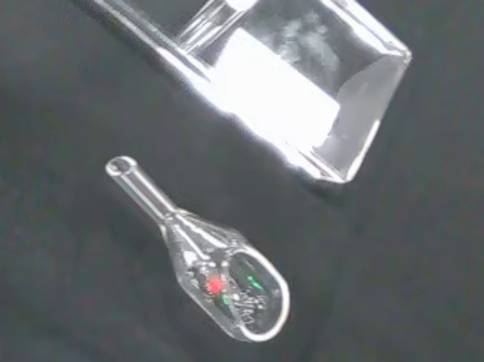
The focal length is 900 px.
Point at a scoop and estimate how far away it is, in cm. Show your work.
Location: (212, 265)
Endpoints: (110, 160), (280, 330)
Apparent span = √((280 - 110)² + (330 - 160)²) = 240 px
Physical span ≈ 10.9 cm
Distance from the camera = focal length · physical span / apparent span = 900 · 10.9 / 240 = 40.9 cm
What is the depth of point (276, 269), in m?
0.44
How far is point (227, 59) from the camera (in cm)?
45.0
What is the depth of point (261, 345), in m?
0.42
